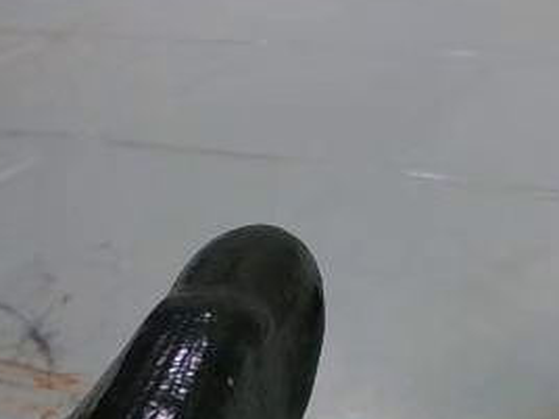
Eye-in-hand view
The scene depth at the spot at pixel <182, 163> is 30 cm.
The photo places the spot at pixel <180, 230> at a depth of 26 cm.
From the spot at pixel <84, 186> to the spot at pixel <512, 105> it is 15 cm.
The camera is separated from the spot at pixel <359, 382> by 19 cm.
